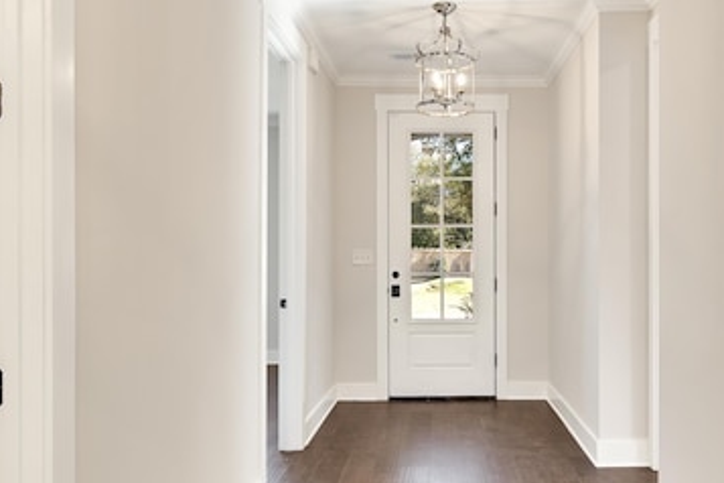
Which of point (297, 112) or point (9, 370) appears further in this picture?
point (297, 112)

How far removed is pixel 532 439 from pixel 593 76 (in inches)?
91.1

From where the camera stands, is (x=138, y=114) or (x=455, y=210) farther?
(x=455, y=210)

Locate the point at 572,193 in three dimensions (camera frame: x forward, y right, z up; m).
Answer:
(5.03, 1.44, 0.32)

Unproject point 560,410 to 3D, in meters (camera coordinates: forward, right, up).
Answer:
(5.44, 1.47, -1.25)

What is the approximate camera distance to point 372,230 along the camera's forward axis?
624 centimetres

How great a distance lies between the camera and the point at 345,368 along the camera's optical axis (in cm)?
623

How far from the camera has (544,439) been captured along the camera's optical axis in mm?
4787

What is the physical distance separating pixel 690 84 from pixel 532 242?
3527 millimetres

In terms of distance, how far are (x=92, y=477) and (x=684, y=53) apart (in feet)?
7.85

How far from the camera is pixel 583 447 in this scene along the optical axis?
4522mm

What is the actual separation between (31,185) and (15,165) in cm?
5

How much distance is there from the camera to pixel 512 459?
14.2 feet

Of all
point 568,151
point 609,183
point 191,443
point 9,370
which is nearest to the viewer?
point 9,370

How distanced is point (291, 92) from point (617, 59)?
194 cm

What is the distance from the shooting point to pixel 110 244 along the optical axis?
6.65 ft

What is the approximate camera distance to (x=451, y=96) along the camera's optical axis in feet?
15.8

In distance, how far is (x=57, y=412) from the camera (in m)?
1.68

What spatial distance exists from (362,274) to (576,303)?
196cm

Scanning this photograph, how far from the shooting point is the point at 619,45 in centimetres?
419

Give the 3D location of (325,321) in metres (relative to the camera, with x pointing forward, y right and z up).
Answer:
(5.74, -0.26, -0.60)

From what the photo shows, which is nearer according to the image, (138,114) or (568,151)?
(138,114)

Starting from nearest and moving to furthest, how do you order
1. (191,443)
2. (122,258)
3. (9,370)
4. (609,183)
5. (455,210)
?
1. (9,370)
2. (122,258)
3. (191,443)
4. (609,183)
5. (455,210)
